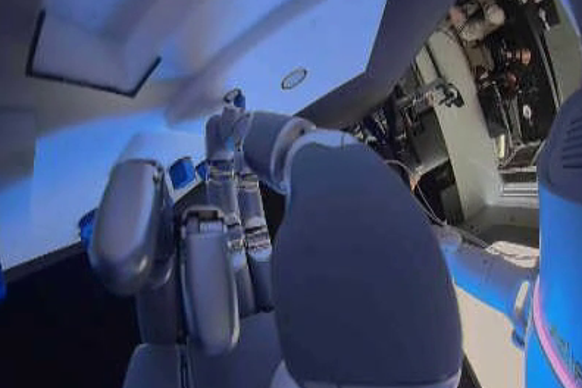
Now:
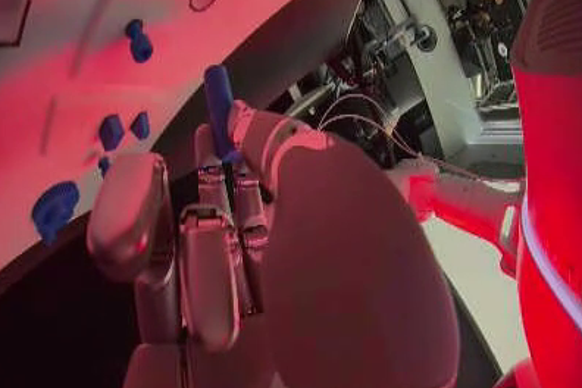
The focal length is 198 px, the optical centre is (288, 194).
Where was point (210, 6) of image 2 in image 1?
[296, 86]
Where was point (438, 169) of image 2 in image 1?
[461, 239]
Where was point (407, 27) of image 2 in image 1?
[437, 86]
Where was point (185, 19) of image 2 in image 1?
[272, 91]
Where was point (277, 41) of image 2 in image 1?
[329, 106]
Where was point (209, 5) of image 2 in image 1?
[295, 85]
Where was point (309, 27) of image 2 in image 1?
[358, 95]
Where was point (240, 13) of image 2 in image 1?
[312, 87]
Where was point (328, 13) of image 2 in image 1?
[376, 84]
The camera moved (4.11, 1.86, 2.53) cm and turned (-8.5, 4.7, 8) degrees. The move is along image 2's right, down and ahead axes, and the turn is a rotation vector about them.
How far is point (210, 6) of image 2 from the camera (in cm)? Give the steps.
In image 1: (296, 86)
Lens distortion: too large to triangulate
Depth ≈ 12.1 cm
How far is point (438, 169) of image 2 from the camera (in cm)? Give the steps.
In image 1: (461, 239)
Lens distortion: too large to triangulate
Depth ≈ 38.5 cm
